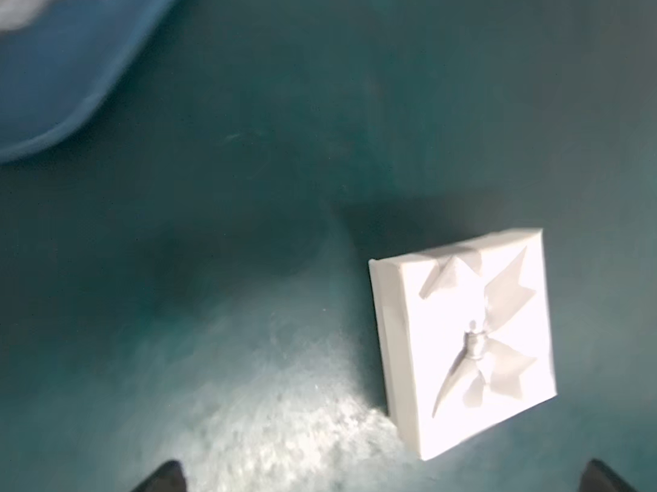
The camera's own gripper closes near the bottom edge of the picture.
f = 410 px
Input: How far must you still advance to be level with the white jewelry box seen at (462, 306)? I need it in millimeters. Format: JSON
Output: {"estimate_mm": 75}
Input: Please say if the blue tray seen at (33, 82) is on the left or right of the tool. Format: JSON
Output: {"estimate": "left"}
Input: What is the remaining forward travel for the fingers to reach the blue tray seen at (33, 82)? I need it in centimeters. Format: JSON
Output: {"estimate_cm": 7.1}
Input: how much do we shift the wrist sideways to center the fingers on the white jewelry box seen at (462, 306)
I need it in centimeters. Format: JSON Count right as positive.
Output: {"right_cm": 3.2}
